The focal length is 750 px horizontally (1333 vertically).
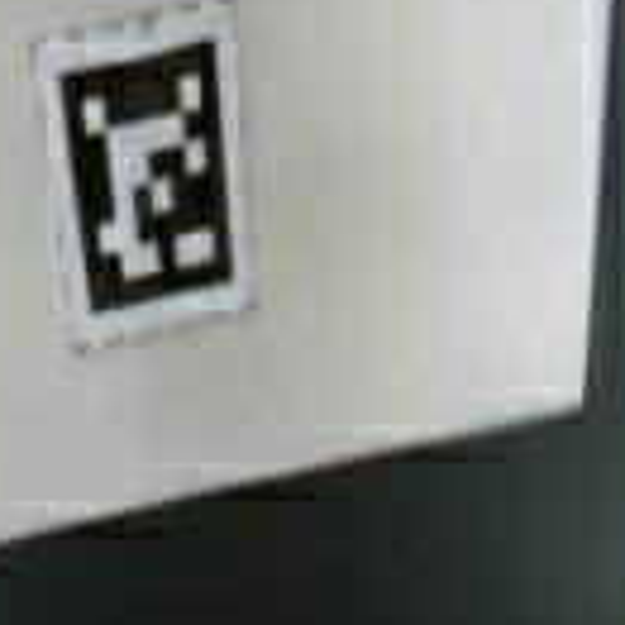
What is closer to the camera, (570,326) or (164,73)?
(164,73)

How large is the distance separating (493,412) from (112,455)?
56 mm

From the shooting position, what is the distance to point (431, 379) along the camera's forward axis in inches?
4.40

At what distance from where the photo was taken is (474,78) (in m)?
0.100

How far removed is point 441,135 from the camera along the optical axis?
0.101 metres

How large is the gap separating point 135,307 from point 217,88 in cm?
2.1

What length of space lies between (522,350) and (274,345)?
3.6cm

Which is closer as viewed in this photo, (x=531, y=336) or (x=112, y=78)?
(x=112, y=78)

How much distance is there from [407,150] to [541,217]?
0.80 inches

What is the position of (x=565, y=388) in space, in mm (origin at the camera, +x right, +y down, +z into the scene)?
(37, 6, 116)

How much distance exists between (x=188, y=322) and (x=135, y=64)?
22 millimetres

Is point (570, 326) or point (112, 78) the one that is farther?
point (570, 326)

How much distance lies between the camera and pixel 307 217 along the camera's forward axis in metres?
0.101

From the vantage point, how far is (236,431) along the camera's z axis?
0.358 ft

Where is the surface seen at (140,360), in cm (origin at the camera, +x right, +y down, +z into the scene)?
(-2.4, 0.4, 10.3)

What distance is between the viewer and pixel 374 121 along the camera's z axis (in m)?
0.099

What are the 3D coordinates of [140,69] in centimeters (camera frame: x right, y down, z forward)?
(-2.1, -1.7, 9.2)

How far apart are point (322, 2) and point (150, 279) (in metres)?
0.031

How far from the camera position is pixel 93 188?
0.095m

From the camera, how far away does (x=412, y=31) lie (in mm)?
96

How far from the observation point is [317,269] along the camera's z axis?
0.340 ft
